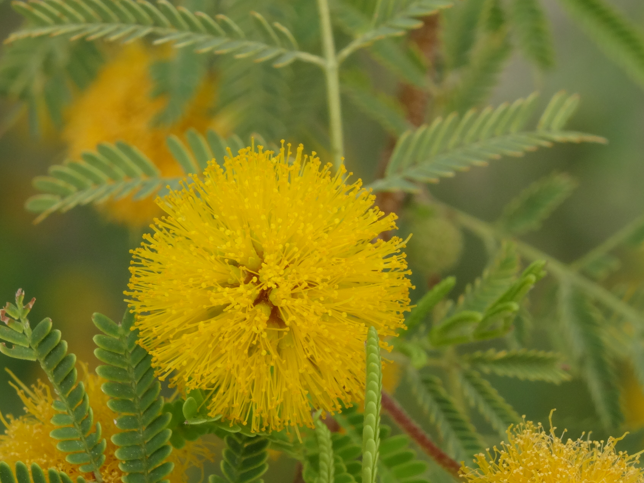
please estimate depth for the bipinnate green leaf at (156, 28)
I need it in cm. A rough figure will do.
About 5cm from the camera.
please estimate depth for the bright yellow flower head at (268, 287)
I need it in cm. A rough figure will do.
About 4cm from the camera.
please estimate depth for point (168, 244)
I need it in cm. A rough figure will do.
About 4cm from the camera.
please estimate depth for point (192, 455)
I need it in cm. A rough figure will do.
About 5cm from the camera.
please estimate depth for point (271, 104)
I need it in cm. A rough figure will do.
About 6cm from the camera.
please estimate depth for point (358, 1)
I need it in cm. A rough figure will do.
About 6cm from the camera.
